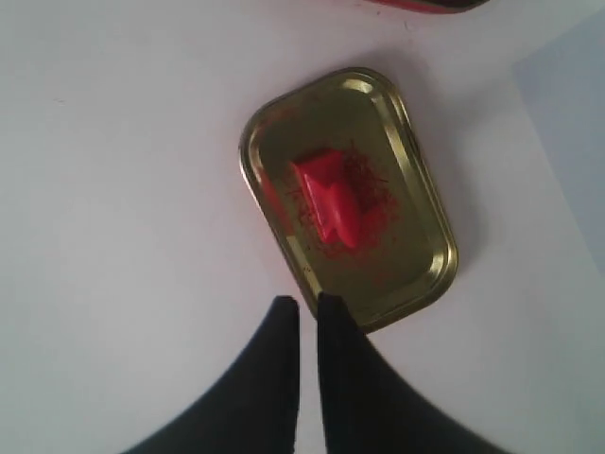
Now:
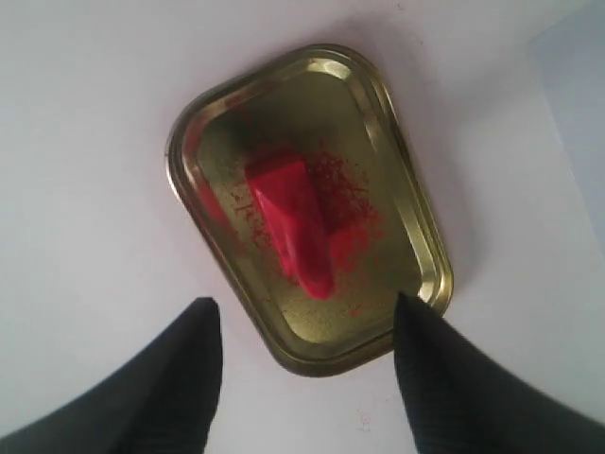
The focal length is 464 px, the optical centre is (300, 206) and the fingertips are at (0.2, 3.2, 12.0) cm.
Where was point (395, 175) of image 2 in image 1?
[409, 170]
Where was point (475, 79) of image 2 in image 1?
[472, 95]
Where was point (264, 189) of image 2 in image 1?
[310, 173]
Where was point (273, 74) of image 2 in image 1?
[317, 90]
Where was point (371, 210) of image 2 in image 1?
[390, 197]
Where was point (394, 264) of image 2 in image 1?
[409, 242]
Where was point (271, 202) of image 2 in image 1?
[316, 183]
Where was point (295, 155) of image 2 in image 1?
[332, 151]
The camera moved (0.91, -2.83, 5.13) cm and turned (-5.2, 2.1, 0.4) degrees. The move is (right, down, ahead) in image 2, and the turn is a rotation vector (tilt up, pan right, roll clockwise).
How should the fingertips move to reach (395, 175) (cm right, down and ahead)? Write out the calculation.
Same point in image 1: (409, 170)
Lens distortion: small
Without the rotation = (409, 170) rotated by (5.2, -2.1, -0.4) degrees = (392, 127)
Parallax in y = 127 − 175 = -48 px
Pixels from centre = 127 − 206 = -79 px
Depth = (focal length × move down − pixels from centre × move ahead) ÷ parallax = (464 × (-2.83) − (-79) × 5.13) ÷ (-48) = (-1313.12 − (-405.27)) ÷ (-48) = -907.85 ÷ (-48) = 18.9 cm
Right of the camera = (x − centre x) × depth ÷ focal length = (395 − 300) × 18.9 ÷ 464 = 3.9 cm
Down from the camera = (y − centre y) × depth ÷ focal length = (175 − 206) × 18.9 ÷ 464 = -1.3 cm
From the fingertips = (right, down, depth) − fingertips = (3.9, -1.3, 18.9) − (0.2, 3.2, 12.0) = (3.7, -4.5, 6.9) cm
Would the fingertips close on that exact spot? no
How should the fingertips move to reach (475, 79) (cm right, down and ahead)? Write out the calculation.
Same point in image 1: (472, 95)
Lens distortion: small
Without the rotation = (472, 95) rotated by (5.2, -2.1, -0.4) degrees = (456, 50)
Parallax in y = 50 − 79 = -29 px
Pixels from centre = 50 − 206 = -156 px
Depth = (focal length × move down − pixels from centre × move ahead) ÷ parallax = (464 × (-2.83) − (-156) × 5.13) ÷ (-29) = (-1313.12 − (-800.28)) ÷ (-29) = -512.84 ÷ (-29) = 17.7 cm
Right of the camera ≈ 6.5 cm
Down from the camera ≈ -4.7 cm
From the fingertips = (right, down, depth) − fingertips = (6.5, -4.7, 17.7) − (0.2, 3.2, 12.0) = (6.3, -7.9, 5.7) cm
Would the fingertips close on that exact spot? no
